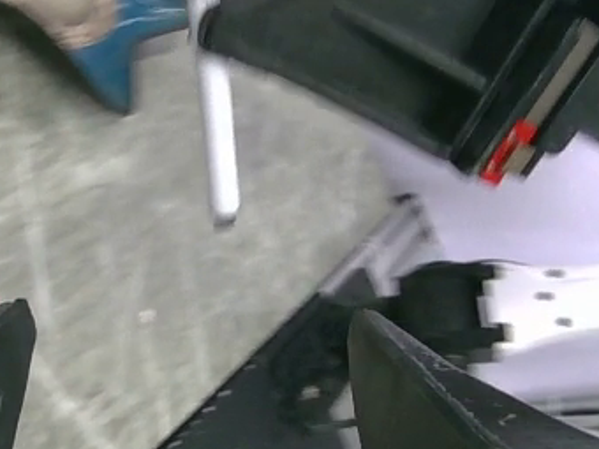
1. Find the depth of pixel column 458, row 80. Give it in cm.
The depth is 20.1 centimeters.
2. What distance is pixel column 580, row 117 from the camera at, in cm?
Maybe 20.0 centimeters.
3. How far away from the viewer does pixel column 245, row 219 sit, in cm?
It's about 56.5 centimeters away.
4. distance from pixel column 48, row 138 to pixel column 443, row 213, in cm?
Looks like 54.9 centimeters.
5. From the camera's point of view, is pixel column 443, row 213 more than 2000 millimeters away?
No.
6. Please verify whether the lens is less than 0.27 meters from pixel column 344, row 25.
Yes.
